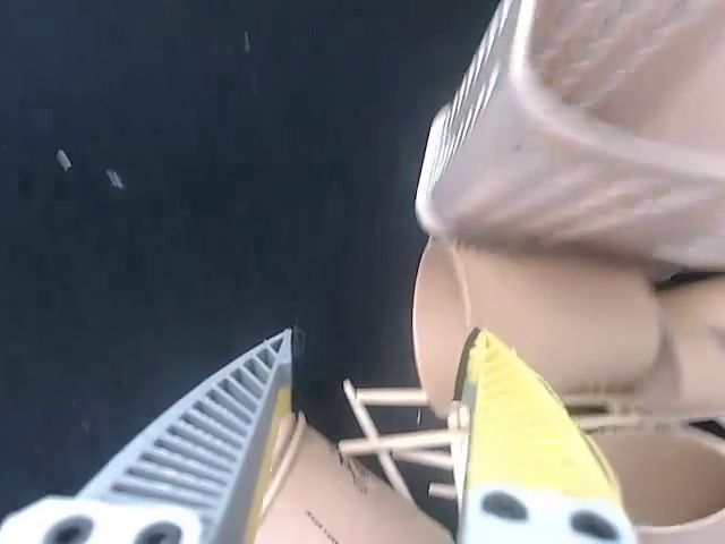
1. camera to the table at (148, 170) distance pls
Somewhere near 297 mm.
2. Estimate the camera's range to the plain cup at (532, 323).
Its depth is about 210 mm.
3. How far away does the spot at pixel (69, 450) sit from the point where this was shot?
Looks like 270 mm.
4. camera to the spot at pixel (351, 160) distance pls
About 300 mm from the camera.
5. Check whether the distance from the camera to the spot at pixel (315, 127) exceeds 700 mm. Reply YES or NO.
NO.
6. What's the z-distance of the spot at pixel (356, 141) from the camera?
I'd estimate 302 mm.
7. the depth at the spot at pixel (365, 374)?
About 278 mm from the camera.
